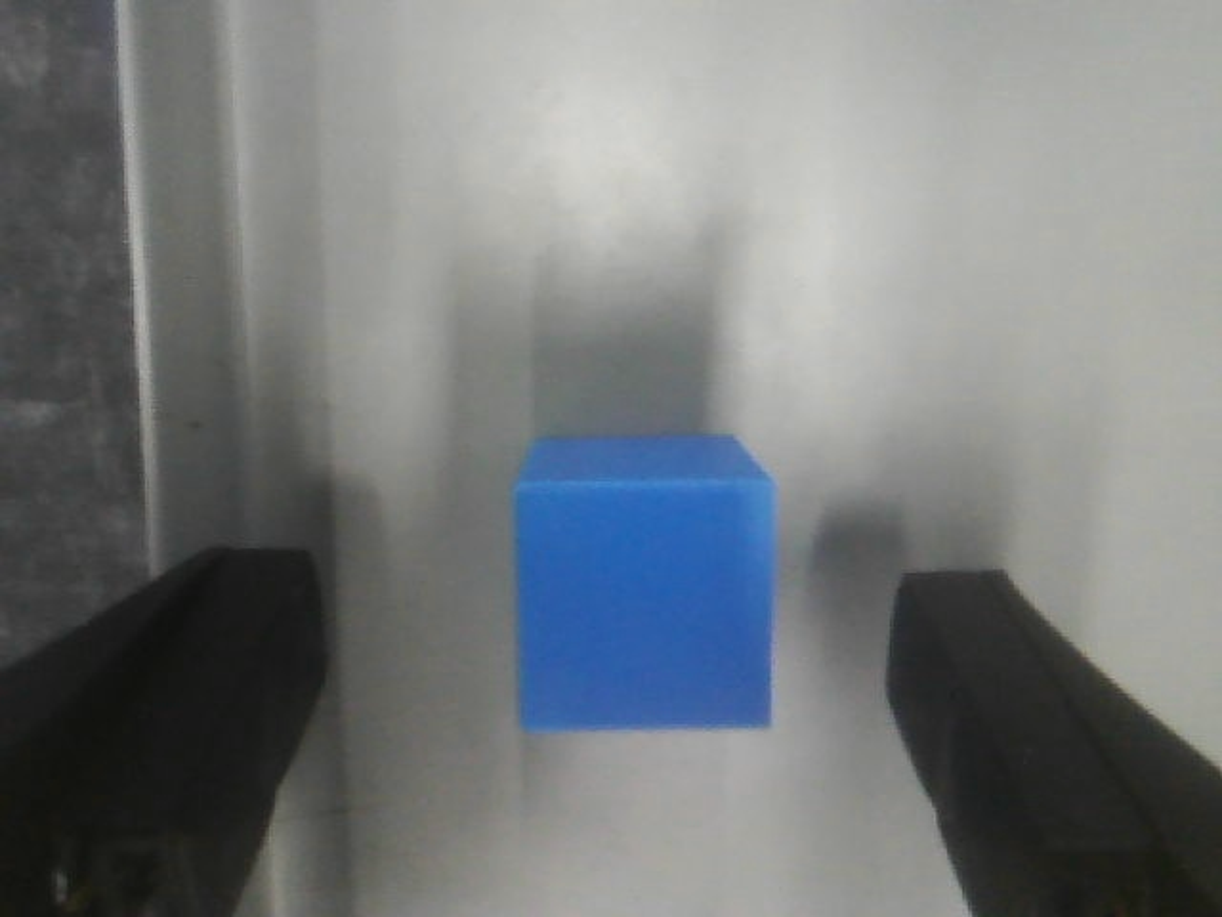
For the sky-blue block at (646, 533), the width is 3.3 cm.
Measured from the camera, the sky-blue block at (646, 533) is 12.2 cm away.
